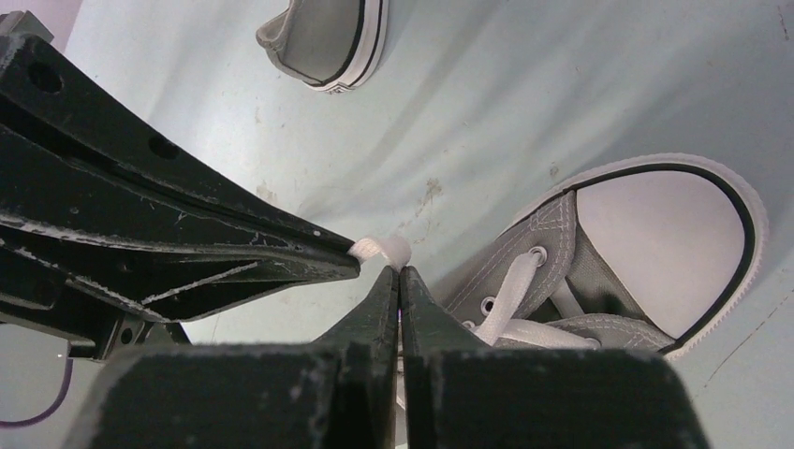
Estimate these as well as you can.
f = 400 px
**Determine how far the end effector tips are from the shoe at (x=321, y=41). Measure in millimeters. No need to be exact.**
The fingertips are 155 millimeters from the shoe at (x=321, y=41).

